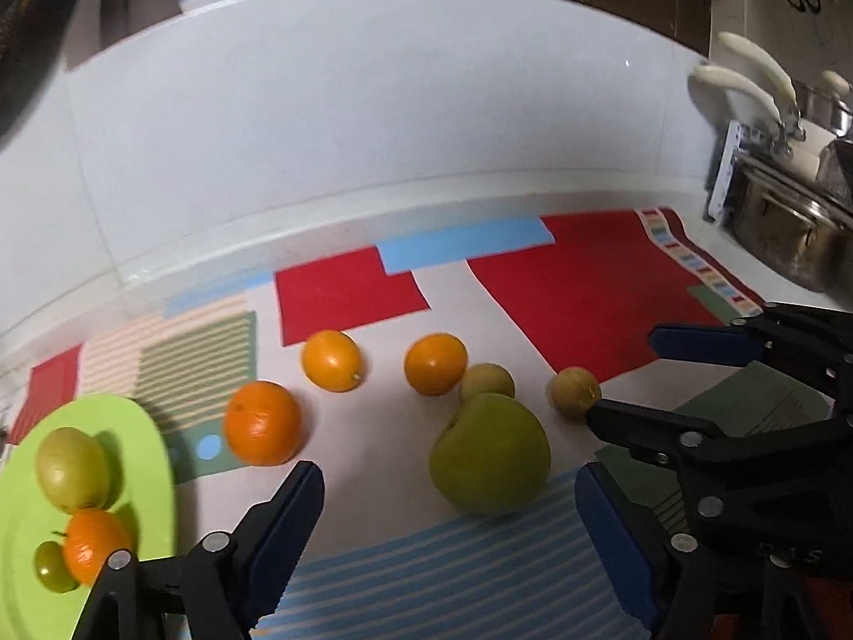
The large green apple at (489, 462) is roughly 4.4 cm across.
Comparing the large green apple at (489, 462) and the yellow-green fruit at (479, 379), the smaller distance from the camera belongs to the large green apple.
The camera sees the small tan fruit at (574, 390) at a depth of 18.1 cm.
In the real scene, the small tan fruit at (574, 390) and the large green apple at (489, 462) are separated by 7.4 cm, point to point.
